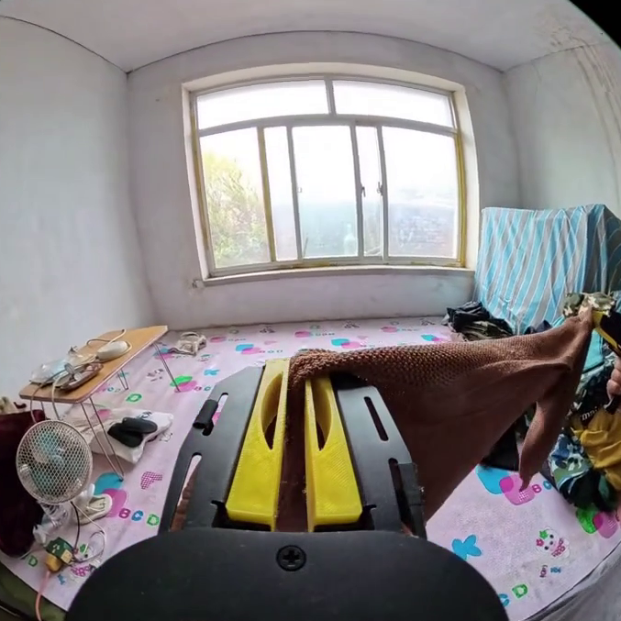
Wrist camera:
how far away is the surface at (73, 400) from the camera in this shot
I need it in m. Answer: About 0.535 m.
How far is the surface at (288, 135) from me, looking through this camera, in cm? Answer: About 196.6 cm.
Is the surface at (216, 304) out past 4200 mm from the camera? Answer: No
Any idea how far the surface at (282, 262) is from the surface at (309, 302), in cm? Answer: ~43.2 cm
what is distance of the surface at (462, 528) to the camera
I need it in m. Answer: Somewhere near 0.460 m.
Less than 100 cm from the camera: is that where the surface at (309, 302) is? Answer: No
